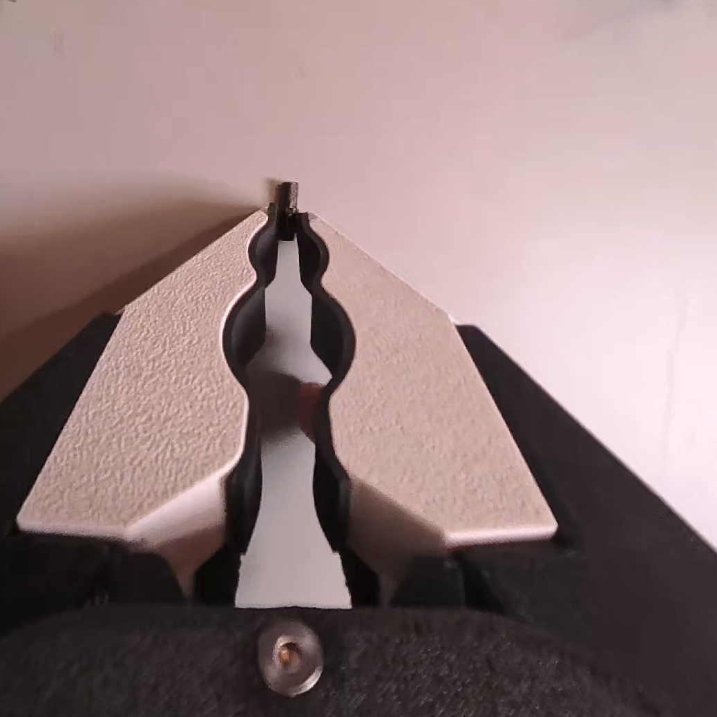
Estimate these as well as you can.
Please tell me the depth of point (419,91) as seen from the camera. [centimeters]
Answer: 15.2 centimeters
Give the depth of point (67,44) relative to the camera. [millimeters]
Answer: 131 millimeters
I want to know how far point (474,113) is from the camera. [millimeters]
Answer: 156 millimeters
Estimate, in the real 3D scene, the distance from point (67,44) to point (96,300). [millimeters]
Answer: 71 millimeters
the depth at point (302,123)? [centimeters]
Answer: 14.7 centimeters
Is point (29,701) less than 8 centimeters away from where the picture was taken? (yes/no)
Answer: Yes
